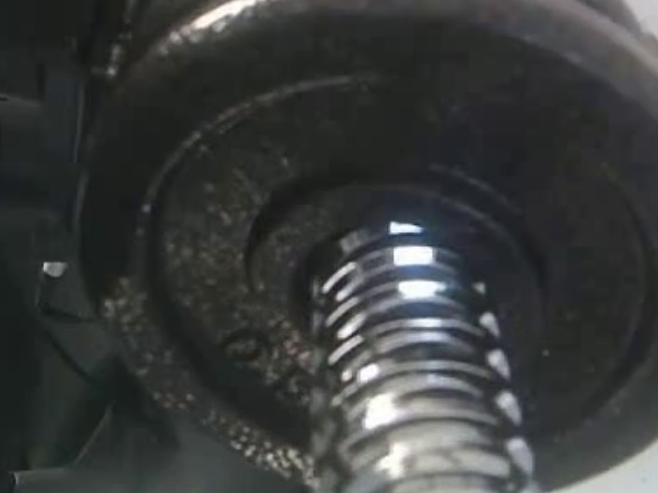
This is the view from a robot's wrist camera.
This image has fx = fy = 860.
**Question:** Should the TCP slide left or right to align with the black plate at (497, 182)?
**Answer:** right

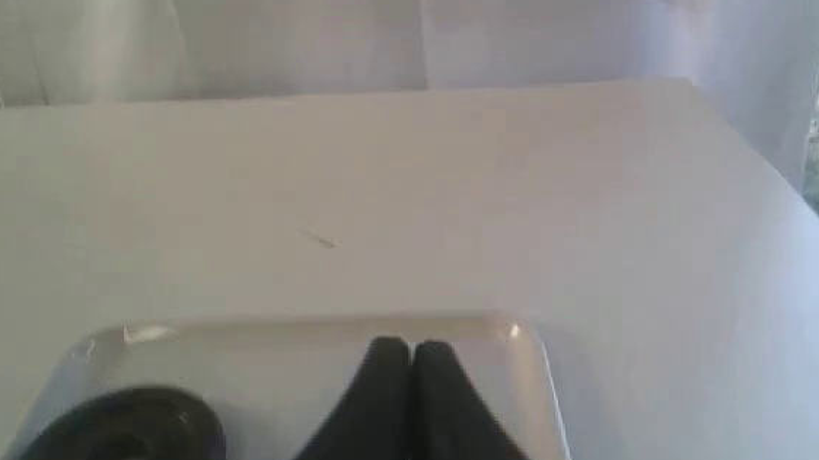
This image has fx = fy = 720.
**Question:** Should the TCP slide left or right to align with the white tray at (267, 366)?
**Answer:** left

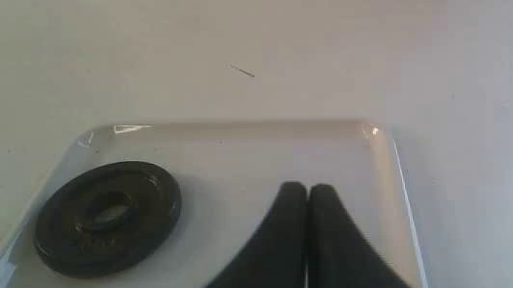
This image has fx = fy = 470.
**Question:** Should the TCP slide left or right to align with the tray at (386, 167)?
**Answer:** right

